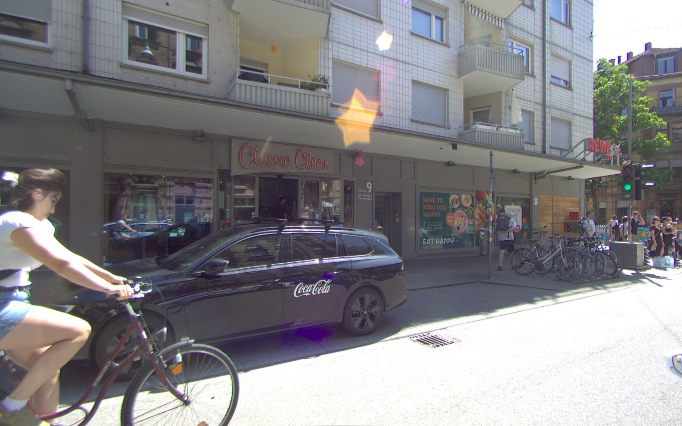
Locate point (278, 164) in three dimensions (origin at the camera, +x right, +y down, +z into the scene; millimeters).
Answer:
(-1771, -1333, 9493)

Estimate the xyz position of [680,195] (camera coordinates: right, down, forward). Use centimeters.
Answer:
(3395, -193, 3521)

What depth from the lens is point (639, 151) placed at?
3393cm

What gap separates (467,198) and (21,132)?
12.9 m

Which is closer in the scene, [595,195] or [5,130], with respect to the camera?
[5,130]

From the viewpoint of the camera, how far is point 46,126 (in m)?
7.09

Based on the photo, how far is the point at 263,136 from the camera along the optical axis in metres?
9.29

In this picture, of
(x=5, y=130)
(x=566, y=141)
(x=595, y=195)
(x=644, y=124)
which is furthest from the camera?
(x=595, y=195)

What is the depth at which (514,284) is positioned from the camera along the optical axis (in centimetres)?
813

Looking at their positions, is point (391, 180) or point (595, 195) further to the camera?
point (595, 195)

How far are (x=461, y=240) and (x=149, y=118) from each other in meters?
10.8

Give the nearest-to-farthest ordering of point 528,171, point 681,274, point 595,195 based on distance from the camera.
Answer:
point 681,274 < point 528,171 < point 595,195

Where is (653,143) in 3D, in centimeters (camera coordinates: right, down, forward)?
(2890, -647, 3259)

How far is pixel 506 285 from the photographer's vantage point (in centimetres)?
815

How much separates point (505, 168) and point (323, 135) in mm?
8931

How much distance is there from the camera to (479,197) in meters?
13.7

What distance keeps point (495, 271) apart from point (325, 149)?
5.67m

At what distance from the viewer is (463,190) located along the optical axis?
13.3 meters

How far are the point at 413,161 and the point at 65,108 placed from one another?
9488 mm

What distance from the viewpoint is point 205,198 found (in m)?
8.90

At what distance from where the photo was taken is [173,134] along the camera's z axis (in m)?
8.29

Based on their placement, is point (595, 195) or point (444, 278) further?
point (595, 195)

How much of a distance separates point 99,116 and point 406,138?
23.8 feet
